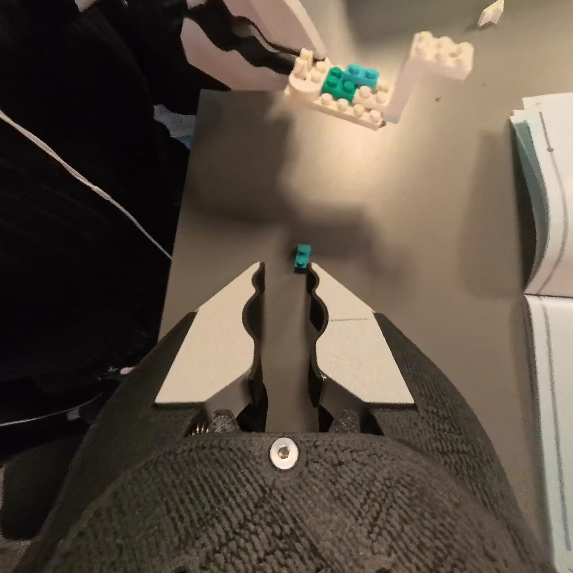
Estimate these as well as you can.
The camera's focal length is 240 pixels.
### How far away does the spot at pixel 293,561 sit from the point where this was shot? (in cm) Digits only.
3.8

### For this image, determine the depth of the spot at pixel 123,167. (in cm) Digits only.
21.9

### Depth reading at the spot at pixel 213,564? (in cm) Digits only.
3.7

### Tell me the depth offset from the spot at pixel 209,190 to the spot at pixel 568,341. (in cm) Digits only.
-6.5

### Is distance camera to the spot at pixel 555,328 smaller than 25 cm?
yep

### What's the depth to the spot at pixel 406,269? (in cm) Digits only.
14.7

